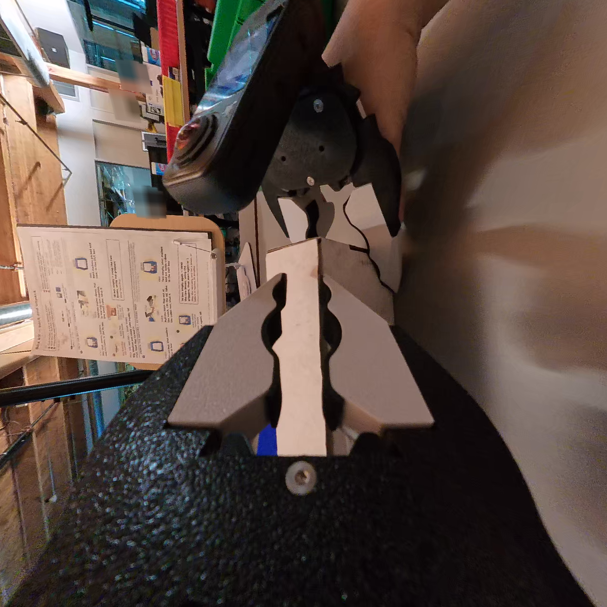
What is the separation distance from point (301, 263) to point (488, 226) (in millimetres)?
119

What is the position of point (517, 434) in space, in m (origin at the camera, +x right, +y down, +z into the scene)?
(0.128, 0.079, 0.153)

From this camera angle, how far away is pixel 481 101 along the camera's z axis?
0.159 meters

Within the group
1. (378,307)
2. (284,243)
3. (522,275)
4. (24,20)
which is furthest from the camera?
(24,20)

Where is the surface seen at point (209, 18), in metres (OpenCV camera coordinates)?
(-1.320, -4.010, 3.587)

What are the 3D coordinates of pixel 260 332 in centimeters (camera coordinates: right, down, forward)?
(-1.5, 1.0, 9.2)

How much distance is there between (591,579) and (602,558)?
0.015 meters

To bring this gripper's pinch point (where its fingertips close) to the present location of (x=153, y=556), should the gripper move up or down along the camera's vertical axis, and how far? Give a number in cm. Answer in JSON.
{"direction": "down", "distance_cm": 5.5}

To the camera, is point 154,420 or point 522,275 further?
point 522,275

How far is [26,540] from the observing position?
4324 mm

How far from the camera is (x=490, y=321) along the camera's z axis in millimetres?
162

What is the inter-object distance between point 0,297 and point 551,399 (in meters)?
6.074

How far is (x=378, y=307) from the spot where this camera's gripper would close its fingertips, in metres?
0.084

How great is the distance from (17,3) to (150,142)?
4571 mm

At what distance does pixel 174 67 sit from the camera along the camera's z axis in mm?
1737

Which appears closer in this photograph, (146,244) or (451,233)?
(451,233)

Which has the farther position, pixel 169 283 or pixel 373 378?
pixel 169 283

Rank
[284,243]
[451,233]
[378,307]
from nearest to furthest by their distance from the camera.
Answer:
1. [451,233]
2. [378,307]
3. [284,243]

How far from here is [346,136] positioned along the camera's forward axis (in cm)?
13.9

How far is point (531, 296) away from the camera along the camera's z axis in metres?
0.143

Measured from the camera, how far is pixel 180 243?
516 mm

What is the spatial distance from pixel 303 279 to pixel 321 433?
94 millimetres

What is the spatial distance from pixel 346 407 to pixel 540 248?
0.147m

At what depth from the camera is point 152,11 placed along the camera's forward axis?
4016mm

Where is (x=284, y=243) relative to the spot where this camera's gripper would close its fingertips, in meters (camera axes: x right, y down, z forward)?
(-0.034, -0.092, 0.298)

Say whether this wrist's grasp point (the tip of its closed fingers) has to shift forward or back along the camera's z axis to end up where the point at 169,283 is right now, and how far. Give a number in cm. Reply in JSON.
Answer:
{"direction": "forward", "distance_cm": 38.7}

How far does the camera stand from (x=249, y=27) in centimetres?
12.3
